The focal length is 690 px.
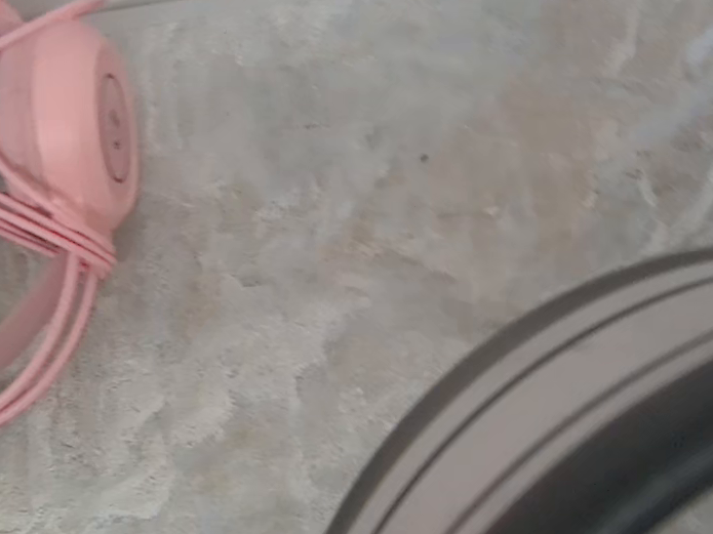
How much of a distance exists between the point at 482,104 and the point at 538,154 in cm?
4.5

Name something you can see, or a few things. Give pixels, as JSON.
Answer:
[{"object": "grey-and-black headband", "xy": [399, 481]}]

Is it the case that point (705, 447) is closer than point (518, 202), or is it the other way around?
point (705, 447)

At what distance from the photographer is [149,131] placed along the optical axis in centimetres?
42.1

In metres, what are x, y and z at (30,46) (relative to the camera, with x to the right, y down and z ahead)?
(-0.153, -0.094, 0.315)

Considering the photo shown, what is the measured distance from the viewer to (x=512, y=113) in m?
0.433

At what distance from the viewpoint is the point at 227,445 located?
0.335m

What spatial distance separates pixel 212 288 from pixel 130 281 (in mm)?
47

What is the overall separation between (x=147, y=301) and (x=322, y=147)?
0.135 meters

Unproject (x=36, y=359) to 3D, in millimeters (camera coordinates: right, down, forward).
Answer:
(-155, 42, 313)

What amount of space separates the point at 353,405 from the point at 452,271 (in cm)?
9.0

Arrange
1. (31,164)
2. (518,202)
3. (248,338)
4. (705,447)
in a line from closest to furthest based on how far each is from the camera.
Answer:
1. (705,447)
2. (31,164)
3. (248,338)
4. (518,202)

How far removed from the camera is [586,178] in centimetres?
41.3

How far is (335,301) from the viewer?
37.3 cm

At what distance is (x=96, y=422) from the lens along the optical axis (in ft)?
1.107

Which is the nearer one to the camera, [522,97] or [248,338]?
[248,338]

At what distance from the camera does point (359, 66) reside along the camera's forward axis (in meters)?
0.447

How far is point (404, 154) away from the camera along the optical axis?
0.418 m
